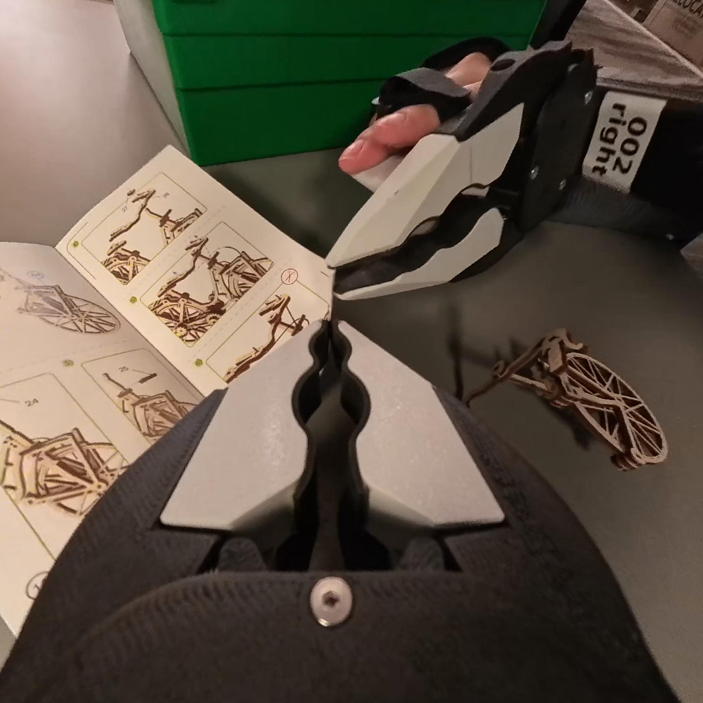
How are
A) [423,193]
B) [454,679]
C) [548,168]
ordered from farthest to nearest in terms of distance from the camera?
[548,168] → [423,193] → [454,679]

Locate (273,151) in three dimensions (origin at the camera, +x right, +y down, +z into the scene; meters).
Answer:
(-0.061, -0.151, 0.270)

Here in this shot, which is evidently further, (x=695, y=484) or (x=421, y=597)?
(x=695, y=484)

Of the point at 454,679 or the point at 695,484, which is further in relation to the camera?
the point at 695,484

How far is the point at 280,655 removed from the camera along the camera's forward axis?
0.143ft

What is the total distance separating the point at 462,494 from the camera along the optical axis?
0.229 ft

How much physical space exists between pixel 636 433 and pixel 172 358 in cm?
23.6

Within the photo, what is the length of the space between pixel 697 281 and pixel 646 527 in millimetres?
231

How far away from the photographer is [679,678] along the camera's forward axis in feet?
0.473

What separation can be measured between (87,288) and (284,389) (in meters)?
0.152

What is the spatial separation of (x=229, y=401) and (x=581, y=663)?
79 mm

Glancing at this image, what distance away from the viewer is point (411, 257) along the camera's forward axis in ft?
0.521

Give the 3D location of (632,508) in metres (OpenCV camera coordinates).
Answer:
(0.136, 0.077, 0.180)

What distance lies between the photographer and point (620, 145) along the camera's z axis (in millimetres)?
182

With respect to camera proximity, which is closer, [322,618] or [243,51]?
[322,618]

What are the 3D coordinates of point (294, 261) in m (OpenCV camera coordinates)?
(-0.029, -0.043, 0.172)

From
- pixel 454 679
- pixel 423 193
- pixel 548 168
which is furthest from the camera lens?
pixel 548 168

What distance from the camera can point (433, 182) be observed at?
0.137m

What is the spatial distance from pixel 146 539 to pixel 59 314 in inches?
6.18

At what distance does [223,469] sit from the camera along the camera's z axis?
72 mm

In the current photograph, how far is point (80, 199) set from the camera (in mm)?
211

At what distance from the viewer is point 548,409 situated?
20.2 cm

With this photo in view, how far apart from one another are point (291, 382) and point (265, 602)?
5.6cm
